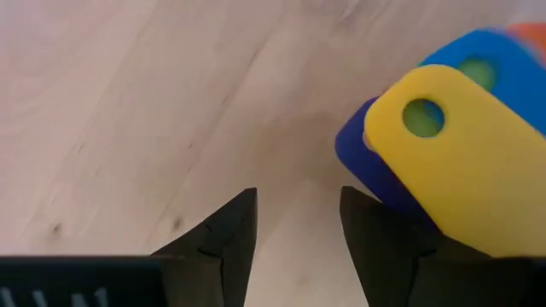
Prompt: Identify whether the yellow handle @ (453,170) is left or right of the gripper in the image. Format: JSON
Response: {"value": "right"}

Prompt: In the wrist-mounted camera's picture, how far above or below the tool's aim does the yellow handle @ (453,170) appear in centimetres? A rough figure will do. Format: JSON Count up as positive.
Response: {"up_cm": 3}

